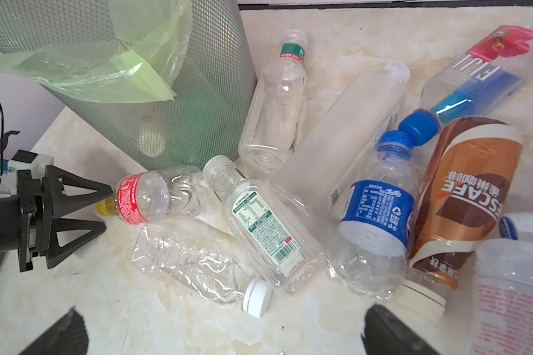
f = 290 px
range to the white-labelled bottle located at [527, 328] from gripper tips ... 8.6 inches
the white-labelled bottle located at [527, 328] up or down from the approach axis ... down
